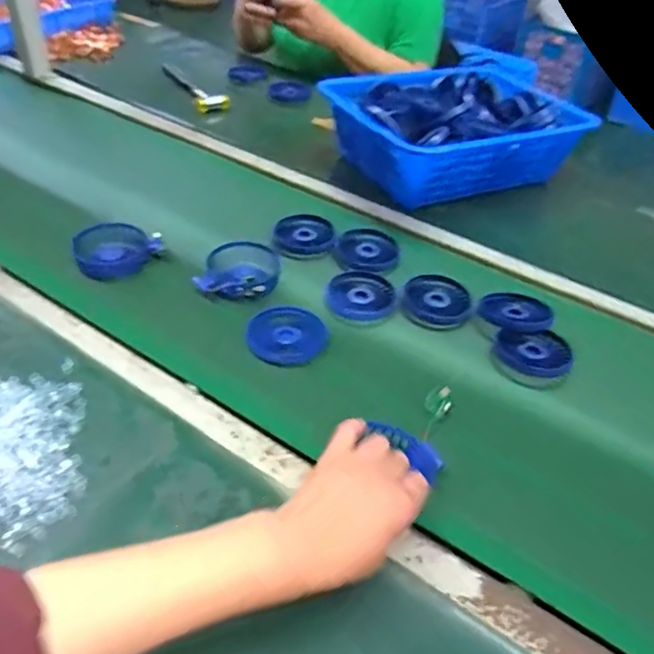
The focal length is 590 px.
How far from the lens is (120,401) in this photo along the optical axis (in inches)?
22.42

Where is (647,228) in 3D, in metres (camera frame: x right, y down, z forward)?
(0.506, -0.155, 0.939)

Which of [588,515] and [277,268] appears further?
[277,268]

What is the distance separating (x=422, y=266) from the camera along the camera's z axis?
0.805 metres

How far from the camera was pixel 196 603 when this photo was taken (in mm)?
351

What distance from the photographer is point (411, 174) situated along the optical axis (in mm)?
828

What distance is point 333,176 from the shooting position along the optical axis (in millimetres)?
1045

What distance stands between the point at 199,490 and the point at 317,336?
22.0 centimetres

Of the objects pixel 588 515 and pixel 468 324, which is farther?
pixel 468 324

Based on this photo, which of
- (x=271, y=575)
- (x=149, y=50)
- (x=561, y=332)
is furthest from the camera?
(x=149, y=50)

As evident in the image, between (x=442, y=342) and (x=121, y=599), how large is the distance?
459 millimetres

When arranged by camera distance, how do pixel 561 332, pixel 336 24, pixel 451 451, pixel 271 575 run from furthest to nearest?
pixel 336 24 > pixel 561 332 > pixel 451 451 > pixel 271 575

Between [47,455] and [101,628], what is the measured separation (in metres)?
0.233

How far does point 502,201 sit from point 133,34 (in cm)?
98.3

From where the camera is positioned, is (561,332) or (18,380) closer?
(18,380)

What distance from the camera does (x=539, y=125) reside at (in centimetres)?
91.2

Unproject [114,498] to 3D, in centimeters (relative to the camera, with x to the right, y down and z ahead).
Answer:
(-17.9, 14.5, 50.2)

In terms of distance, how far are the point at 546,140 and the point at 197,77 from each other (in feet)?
2.243

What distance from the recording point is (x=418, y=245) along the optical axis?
0.832m

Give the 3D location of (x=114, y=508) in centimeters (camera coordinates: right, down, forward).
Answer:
(-17.7, 15.1, 49.6)

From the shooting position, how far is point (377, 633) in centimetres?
42.4

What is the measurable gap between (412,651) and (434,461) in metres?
0.162

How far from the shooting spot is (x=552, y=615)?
0.466 metres
